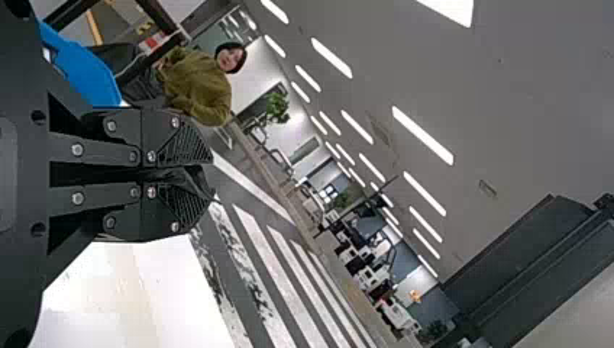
Operator: Which one is closer up, pixel (257,303) or pixel (236,29)?
Robot: pixel (257,303)
Operator: Which one is closer up, pixel (212,257) or pixel (532,264)?
Robot: pixel (532,264)
Operator: Which one is closer up, pixel (433,303) or pixel (533,31)?
Robot: pixel (533,31)
Operator: What's the depth of pixel (306,102) in this frame, in cm? Number only.
Robot: 716
Operator: How far apart are pixel (212,257) and pixel (257,303) in real space, point to point, in cm? Number only.
Robot: 55
Operator: What's the straight distance from pixel (306,102) over to pixel (532,264), in cm? Number only.
Robot: 628
Operator: For the log: distance between pixel (236,29) and pixel (533,31), in cm? Number only.
Robot: 569
